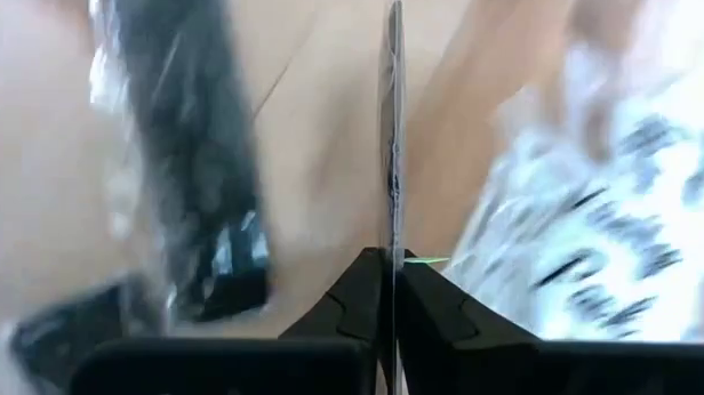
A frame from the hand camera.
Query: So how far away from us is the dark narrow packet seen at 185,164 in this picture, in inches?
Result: Roughly 4 in.
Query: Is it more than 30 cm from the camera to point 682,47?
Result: no
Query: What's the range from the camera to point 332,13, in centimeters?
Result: I'd estimate 12 cm.
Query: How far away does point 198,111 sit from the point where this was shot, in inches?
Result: Its depth is about 4 in.
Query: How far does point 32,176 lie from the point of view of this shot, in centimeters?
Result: Approximately 9 cm.
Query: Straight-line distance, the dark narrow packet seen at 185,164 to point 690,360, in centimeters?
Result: ~11 cm
